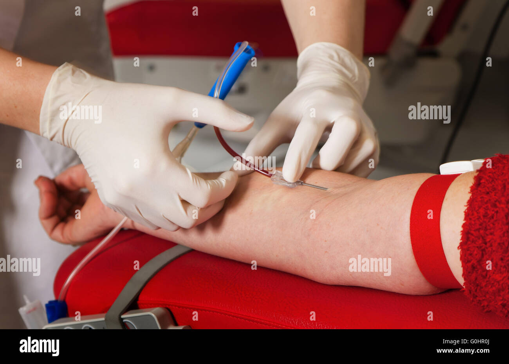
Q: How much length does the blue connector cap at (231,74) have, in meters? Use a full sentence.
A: The span of the blue connector cap at (231,74) along its longest direction is 0.086 meters.
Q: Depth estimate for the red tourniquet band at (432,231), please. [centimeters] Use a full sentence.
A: Along the camera's viewing axis, the red tourniquet band at (432,231) is 44.2 centimeters out.
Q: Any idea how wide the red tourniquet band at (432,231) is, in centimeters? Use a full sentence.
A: The red tourniquet band at (432,231) measures 2.2 centimeters across.
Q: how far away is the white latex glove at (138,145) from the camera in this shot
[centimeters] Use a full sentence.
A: From the lens, the white latex glove at (138,145) is about 52.6 centimeters away.
